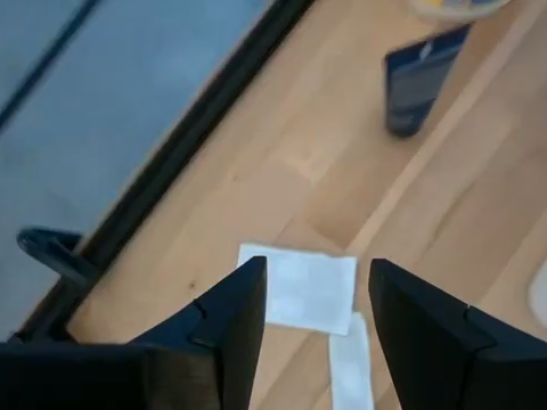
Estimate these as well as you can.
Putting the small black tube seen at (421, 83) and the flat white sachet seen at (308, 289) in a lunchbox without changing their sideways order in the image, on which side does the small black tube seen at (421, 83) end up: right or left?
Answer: right
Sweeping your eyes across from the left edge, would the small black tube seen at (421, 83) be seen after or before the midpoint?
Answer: after
